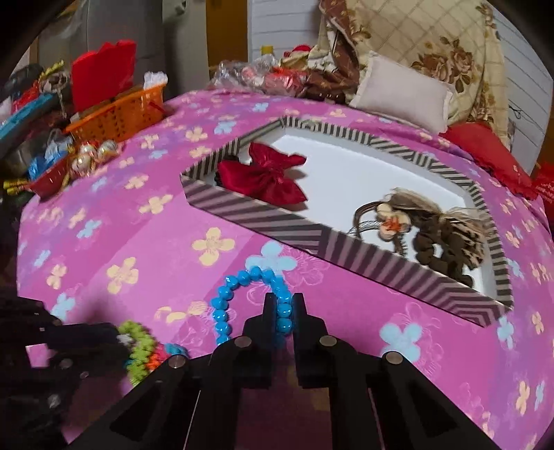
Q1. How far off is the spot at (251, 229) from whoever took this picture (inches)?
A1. 7 inches or so.

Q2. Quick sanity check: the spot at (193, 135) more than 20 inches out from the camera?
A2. No.

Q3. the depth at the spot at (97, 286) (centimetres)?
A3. Looks like 14 centimetres.

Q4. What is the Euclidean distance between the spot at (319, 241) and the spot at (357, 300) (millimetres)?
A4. Around 52 millimetres, point to point.

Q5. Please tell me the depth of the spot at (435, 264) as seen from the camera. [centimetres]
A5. 15 centimetres, roughly.

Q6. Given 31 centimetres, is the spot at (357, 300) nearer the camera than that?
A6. Yes.

